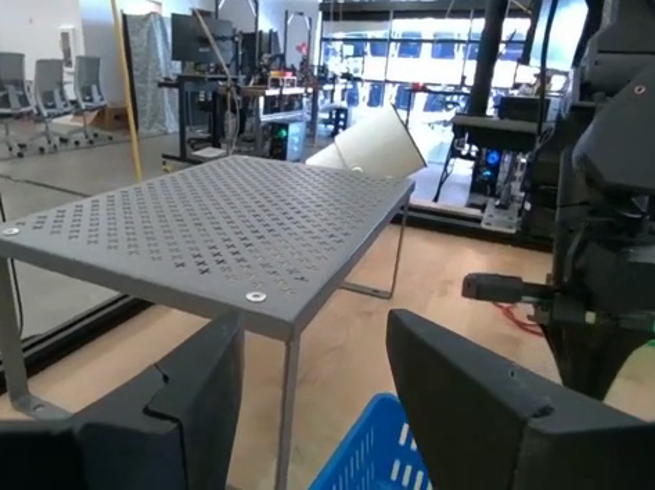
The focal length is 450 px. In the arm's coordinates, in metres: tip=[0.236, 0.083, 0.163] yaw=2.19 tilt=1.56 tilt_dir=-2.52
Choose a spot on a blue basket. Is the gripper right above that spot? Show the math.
Blue basket: at (375, 461)
Spot straight below the gripper: (306, 455)
Error right in the image ~ 0.055 m
Error up in the image ~ 0.110 m
Image right, in the arm's axes = (cos(yaw), sin(yaw)) = (cos(2.19), sin(2.19)) = (-0.580, 0.814)
Image up, in the arm's axes = (-sin(yaw), cos(yaw)) = (-0.814, -0.580)
Move = error right * image right + error up * image up = 0.055 * (-0.580, 0.814) + 0.110 * (-0.814, -0.580) = (-0.121, -0.019) m
Goal = tip + move = (0.236, 0.083) + (-0.121, -0.019) = (0.115, 0.064) m
Distance to move = sqrt((-0.121)**2 + (-0.019)**2) = 0.122 m
Lined up (within 0.02 m)? 0.122 >= 0.02, so no
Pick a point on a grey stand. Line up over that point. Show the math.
Grey stand: at (31, 406)
Spot straight below the gripper: (306, 455)
Error right in the image ~ -0.182 m
Error up in the image ~ 0.164 m
Image right, in the arm's axes = (cos(yaw), sin(yaw)) = (cos(2.19), sin(2.19)) = (-0.580, 0.814)
Image up, in the arm's axes = (-sin(yaw), cos(yaw)) = (-0.814, -0.580)
Move = error right * image right + error up * image up = -0.182 * (-0.580, 0.814) + 0.164 * (-0.814, -0.580) = (-0.028, -0.243) m
Goal = tip + move = (0.236, 0.083) + (-0.028, -0.243) = (0.208, -0.160) m
Distance to move = sqrt((-0.028)**2 + (-0.243)**2) = 0.245 m
Lined up already (within 0.02 m)? 0.245 >= 0.02, so no
